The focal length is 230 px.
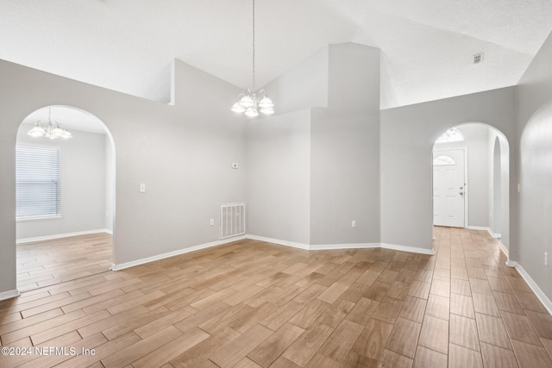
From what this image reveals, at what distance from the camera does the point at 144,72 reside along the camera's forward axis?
4.02 meters

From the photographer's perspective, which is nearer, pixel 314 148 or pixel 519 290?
pixel 519 290

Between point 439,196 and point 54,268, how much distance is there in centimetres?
873

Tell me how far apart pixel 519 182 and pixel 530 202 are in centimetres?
56

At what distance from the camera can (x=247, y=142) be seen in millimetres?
5367

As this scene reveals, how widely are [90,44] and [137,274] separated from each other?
3.29m

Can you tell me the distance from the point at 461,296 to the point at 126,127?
485cm

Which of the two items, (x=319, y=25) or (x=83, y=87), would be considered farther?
(x=319, y=25)

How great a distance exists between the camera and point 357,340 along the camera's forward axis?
71.5 inches

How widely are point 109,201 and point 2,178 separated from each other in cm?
401

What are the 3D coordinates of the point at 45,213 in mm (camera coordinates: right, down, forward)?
(-5359, 681, 5348)

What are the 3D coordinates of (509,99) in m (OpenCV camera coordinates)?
(3.46, -1.25, 3.41)

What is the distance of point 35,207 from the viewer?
17.2ft

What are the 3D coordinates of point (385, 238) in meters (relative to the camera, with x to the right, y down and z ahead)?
(2.10, 1.05, 4.43)

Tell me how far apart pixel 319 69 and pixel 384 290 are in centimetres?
400

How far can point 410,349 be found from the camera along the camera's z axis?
67.7 inches

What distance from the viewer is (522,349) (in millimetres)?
1725

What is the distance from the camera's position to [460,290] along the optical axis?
2.70m

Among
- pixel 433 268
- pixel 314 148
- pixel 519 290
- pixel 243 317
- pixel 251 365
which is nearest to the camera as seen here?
pixel 251 365

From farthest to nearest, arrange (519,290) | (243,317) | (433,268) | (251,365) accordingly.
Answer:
(433,268)
(519,290)
(243,317)
(251,365)

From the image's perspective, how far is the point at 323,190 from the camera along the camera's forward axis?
443cm

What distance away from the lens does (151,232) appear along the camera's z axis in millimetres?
3727
